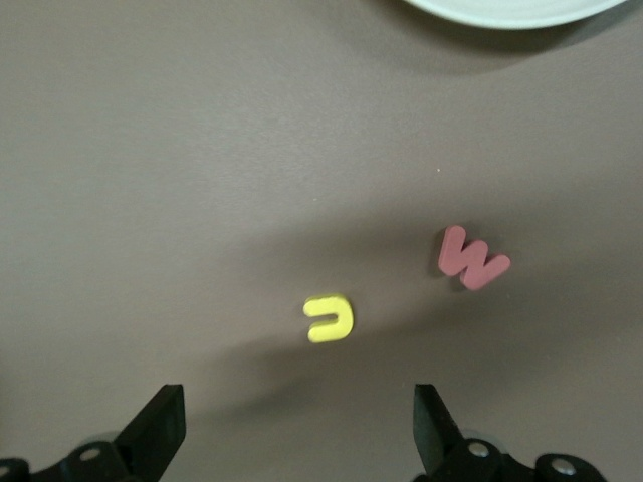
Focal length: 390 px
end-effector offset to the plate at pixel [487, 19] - right by 8 centimetres, then up by 16 centimetres, then forward by 1 centimetre
